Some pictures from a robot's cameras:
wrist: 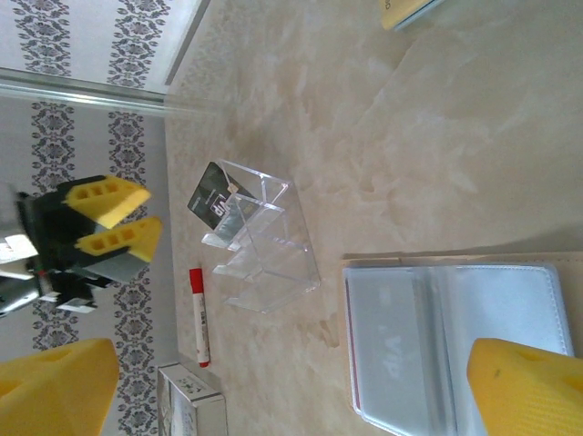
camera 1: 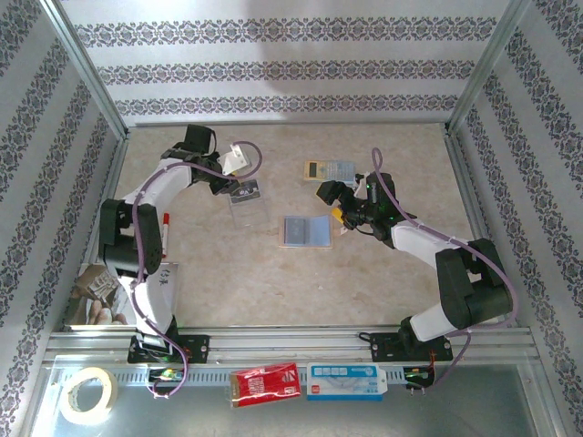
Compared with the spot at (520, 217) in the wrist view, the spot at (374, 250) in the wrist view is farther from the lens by 8 cm.
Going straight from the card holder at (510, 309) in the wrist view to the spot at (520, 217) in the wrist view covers 4 cm.
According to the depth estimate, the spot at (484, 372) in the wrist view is 9 cm from the camera.
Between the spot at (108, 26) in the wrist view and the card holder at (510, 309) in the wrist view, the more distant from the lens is the spot at (108, 26) in the wrist view.
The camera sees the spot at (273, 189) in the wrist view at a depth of 31 cm.
